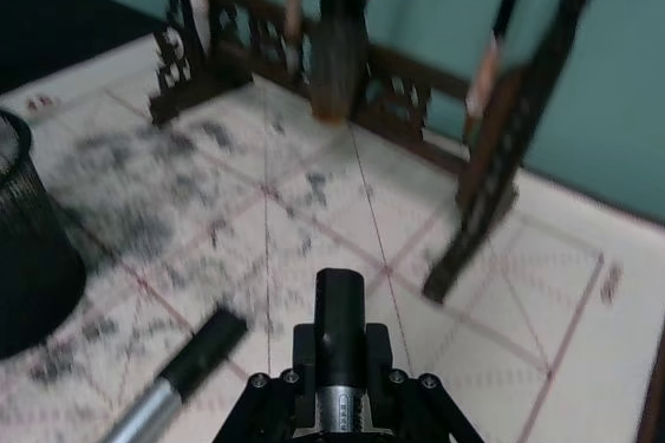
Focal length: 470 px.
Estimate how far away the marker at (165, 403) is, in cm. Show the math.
Actual size ≈ 1.8 cm
Opposite edges: (146, 386), (177, 413)
Size in the image = sqrt((177 - 146)^2 + (413 - 386)^2) = 41 px
Depth = focal length * actual size / size in the image = 470 * 1.8 / 41 = 20.6 cm
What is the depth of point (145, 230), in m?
0.287
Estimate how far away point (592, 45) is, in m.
0.292
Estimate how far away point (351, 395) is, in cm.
15.3
